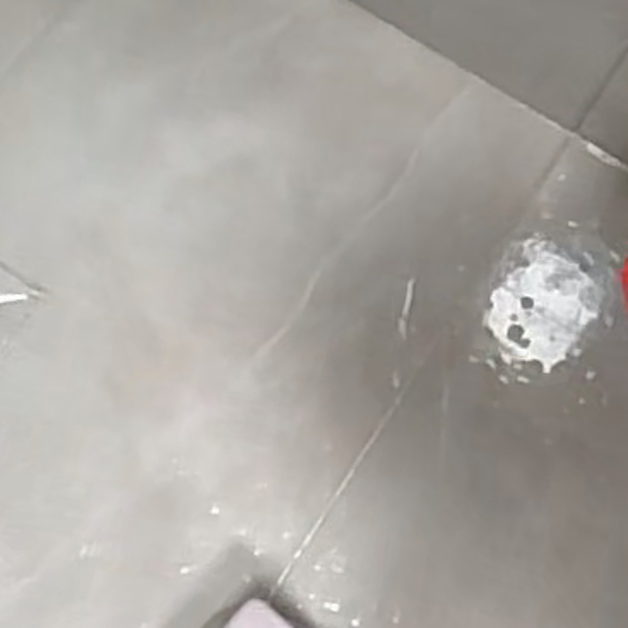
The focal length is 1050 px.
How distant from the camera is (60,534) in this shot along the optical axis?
739mm

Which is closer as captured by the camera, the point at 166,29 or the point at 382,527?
the point at 382,527

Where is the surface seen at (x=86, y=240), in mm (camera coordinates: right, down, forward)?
(-178, -58, 815)

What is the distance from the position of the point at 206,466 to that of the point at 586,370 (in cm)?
29.6

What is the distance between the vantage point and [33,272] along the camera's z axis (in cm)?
80.0

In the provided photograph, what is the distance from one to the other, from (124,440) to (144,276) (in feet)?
0.428

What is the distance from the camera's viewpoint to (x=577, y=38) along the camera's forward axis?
0.772 m

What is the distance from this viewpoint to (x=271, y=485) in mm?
762

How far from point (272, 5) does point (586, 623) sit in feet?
1.806

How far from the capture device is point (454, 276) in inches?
32.96

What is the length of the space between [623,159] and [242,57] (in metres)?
0.328

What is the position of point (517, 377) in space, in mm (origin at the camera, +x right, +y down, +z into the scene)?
(155, 48, 799)

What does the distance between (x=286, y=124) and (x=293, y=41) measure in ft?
0.245

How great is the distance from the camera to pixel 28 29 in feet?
2.782

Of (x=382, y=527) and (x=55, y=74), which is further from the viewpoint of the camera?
(x=55, y=74)

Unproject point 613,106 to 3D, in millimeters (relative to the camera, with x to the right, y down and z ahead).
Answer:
(231, -160, 801)

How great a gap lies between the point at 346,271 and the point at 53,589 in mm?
320

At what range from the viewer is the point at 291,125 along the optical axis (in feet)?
2.861

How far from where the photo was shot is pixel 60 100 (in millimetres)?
840

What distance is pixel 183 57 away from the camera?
873 mm

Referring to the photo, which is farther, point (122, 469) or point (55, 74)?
point (55, 74)
